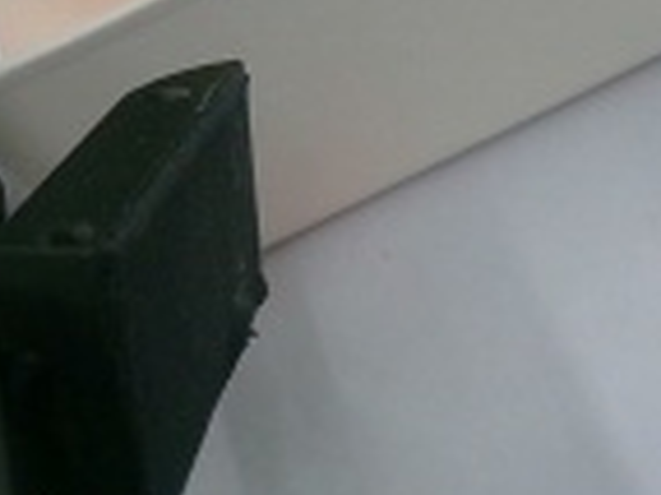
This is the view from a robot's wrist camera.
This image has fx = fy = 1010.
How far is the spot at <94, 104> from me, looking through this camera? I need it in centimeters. 19.7cm
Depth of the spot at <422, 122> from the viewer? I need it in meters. 0.240m
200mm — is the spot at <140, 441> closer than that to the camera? yep
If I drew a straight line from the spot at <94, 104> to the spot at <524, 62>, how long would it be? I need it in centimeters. 10.0cm
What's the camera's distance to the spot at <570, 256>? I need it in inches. 9.4in
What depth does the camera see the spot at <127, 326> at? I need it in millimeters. 79mm
